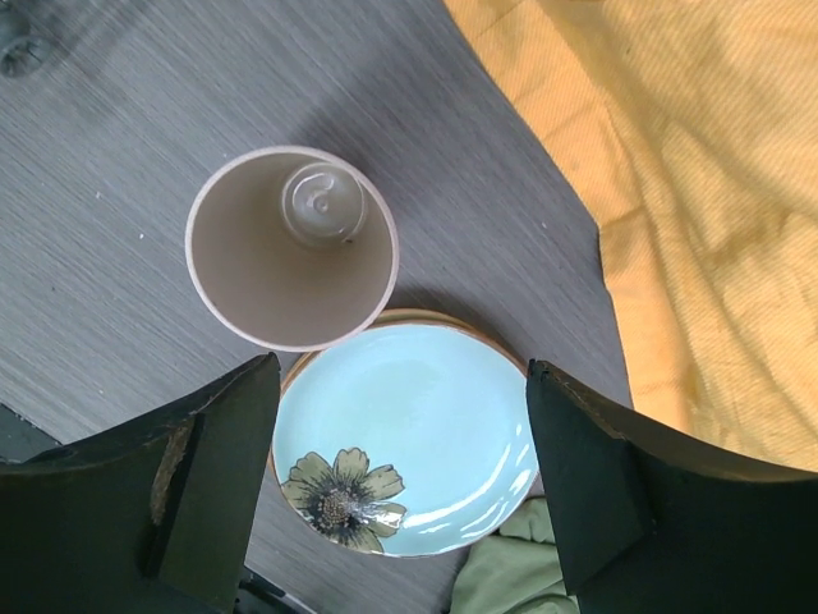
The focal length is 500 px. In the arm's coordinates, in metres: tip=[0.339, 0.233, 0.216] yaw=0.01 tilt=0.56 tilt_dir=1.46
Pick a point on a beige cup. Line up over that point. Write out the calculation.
Beige cup: pixel (294, 297)
Where the gripper would land: (392, 299)
Gap right in the image: about -0.048 m
Gap up in the image: about -0.013 m
Image right, in the arm's axes = (cos(yaw), sin(yaw)) = (cos(0.01), sin(0.01)) = (1.000, 0.010)
Image up, in the arm's axes = (-sin(yaw), cos(yaw)) = (-0.010, 1.000)
Move = gap right * image right + gap up * image up = -0.048 * (1.000, 0.010) + (-0.013) * (-0.010, 1.000) = (-0.048, -0.013) m
Goal = tip + move = (0.339, 0.233) + (-0.048, -0.013) = (0.291, 0.220) m
Length of the move = sqrt((-0.048)^2 + (-0.013)^2) = 0.050 m
Lined up to begin with (within 0.02 m)? 0.050 >= 0.02, so no
